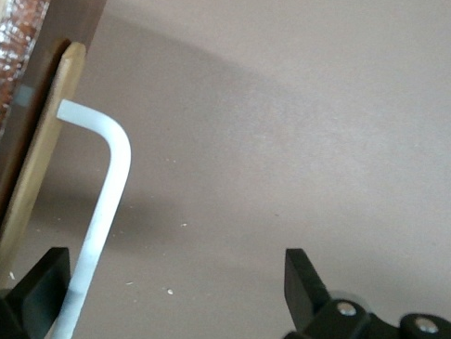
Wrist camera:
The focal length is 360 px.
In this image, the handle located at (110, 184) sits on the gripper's left.
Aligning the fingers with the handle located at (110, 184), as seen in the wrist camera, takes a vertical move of 0.047 m up.
